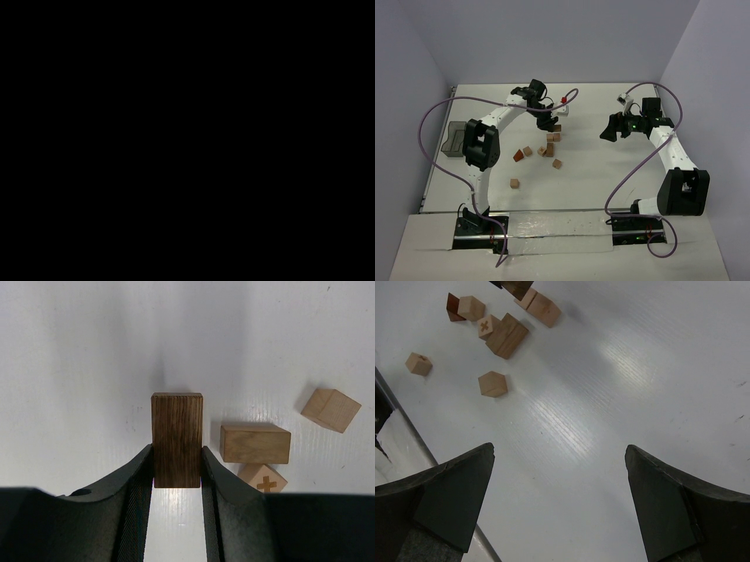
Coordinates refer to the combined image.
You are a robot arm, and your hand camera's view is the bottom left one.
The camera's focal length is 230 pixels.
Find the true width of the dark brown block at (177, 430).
About 2.9cm
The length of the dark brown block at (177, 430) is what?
About 5.9cm
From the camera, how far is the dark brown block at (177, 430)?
About 13.5cm
